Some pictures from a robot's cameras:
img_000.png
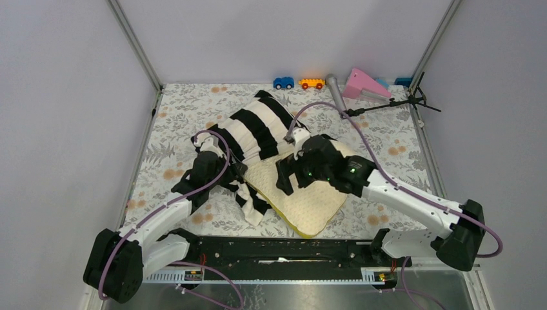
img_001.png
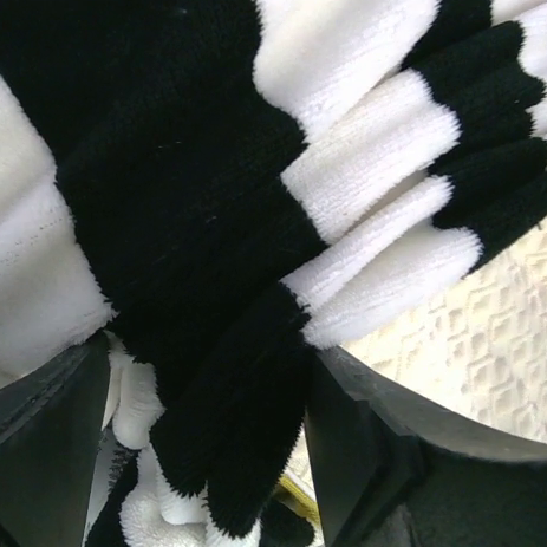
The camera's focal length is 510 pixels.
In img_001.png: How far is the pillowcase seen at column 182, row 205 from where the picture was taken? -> 11.4 cm
